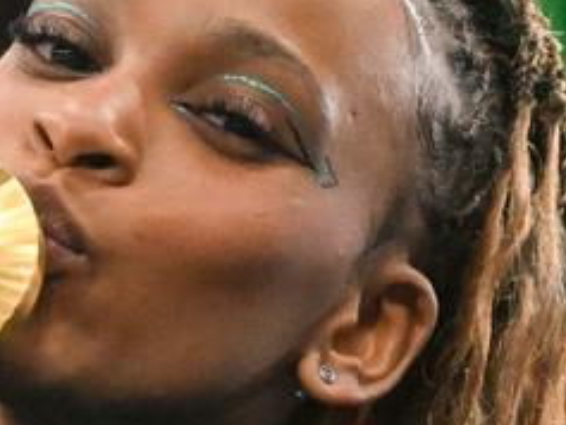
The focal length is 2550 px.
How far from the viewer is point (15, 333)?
1.37 metres

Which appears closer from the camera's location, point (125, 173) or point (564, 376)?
point (125, 173)

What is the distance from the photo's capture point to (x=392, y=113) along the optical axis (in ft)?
5.11

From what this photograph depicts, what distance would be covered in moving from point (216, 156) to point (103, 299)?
11 cm

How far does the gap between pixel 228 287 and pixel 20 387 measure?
13 cm

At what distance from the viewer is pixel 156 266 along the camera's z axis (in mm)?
1404

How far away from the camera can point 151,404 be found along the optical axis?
1.44 m

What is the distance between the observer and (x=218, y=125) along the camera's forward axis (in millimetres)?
1448

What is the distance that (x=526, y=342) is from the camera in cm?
165

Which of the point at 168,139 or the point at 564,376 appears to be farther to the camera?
the point at 564,376

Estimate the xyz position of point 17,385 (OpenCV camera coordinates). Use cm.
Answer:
(-15, 10, 140)

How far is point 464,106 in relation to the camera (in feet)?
5.36

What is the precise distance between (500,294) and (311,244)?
0.67ft

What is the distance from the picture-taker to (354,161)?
5.00 ft

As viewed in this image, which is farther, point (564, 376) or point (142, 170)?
point (564, 376)

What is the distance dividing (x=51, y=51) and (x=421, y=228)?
0.91ft

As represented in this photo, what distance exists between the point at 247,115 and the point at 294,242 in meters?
0.08

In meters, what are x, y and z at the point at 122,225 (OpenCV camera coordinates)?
(-0.09, 0.01, 1.40)

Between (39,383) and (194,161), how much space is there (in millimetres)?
152

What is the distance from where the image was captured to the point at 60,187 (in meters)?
1.40

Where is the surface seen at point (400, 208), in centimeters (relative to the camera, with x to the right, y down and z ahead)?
(7, 0, 159)
